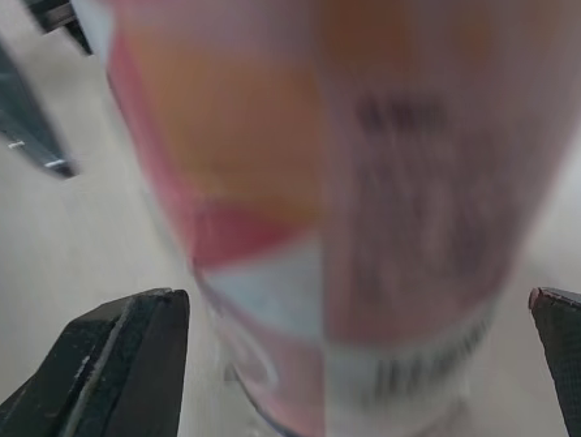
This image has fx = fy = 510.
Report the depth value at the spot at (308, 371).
79 mm
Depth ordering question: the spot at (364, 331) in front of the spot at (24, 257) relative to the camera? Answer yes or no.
yes
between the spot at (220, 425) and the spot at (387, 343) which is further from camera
the spot at (220, 425)
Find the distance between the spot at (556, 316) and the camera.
87 mm
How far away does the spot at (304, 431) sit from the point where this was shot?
97 mm
